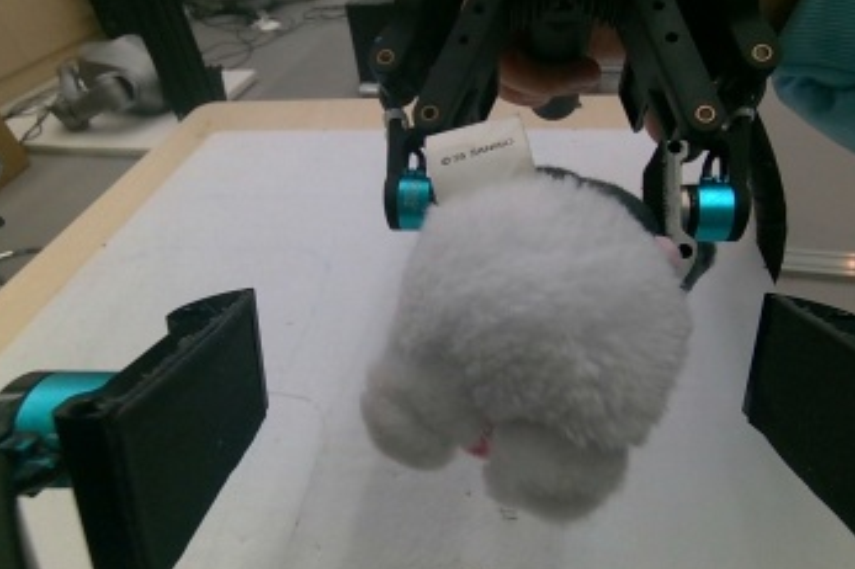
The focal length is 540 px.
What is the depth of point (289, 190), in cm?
47.5
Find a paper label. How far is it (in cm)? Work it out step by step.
Pixel: (479, 156)
Edges: (429, 171), (525, 142)
Apparent span = sqrt((525 - 429)**2 + (171 - 142)**2) = 100 px
True span ~ 1.8 cm
Depth = focal length * true span / apparent span = 540 * 1.8 / 100 = 9.7 cm
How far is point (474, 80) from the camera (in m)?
0.149
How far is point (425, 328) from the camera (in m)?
0.084
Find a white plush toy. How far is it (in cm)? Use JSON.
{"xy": [526, 370], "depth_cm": 7.9}
